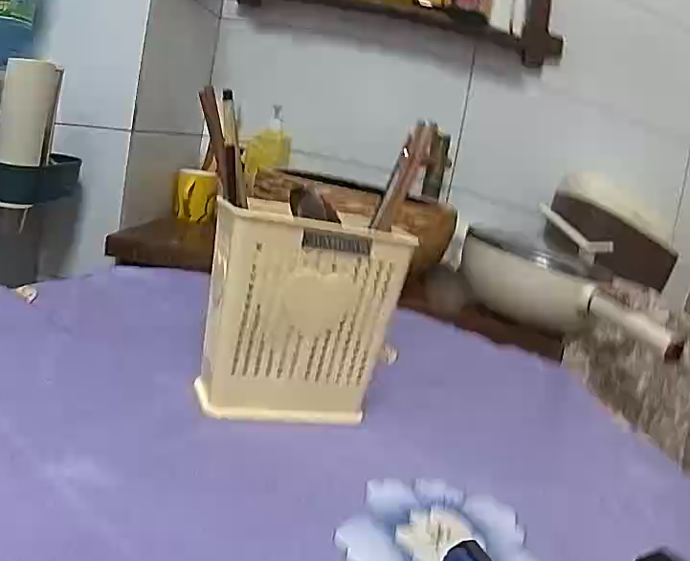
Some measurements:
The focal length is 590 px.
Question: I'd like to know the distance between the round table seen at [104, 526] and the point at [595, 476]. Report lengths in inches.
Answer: They're about 15.9 in apart.

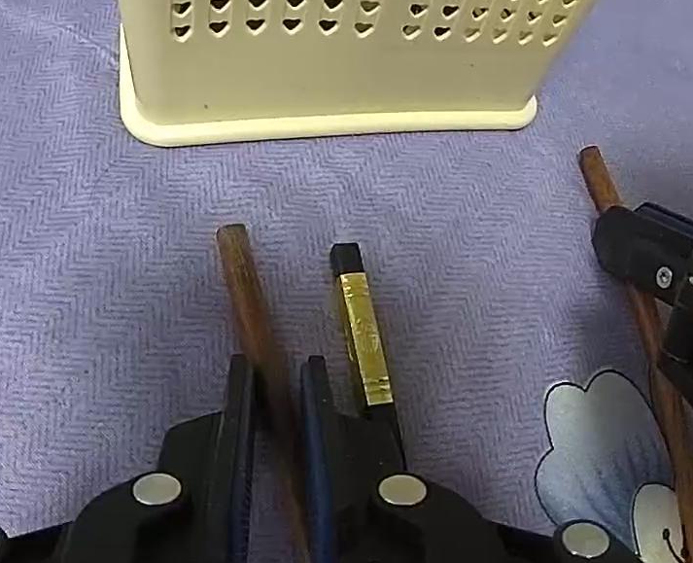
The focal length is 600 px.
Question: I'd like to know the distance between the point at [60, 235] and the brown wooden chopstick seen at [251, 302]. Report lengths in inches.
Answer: They're about 2.0 in apart.

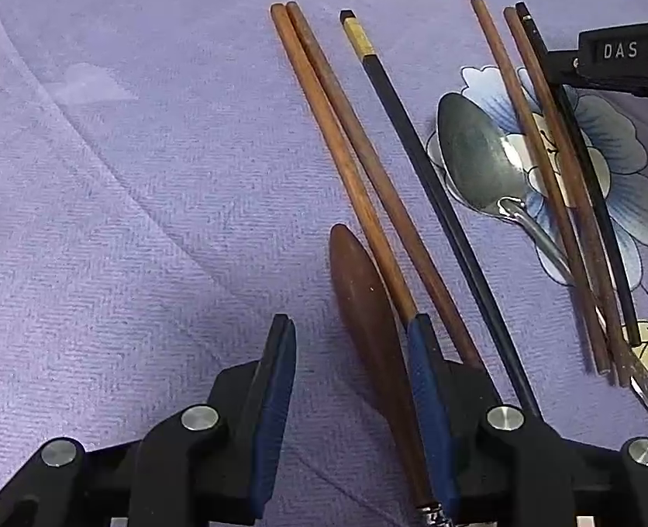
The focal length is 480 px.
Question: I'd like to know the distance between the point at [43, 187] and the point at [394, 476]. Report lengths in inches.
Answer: They're about 6.3 in apart.

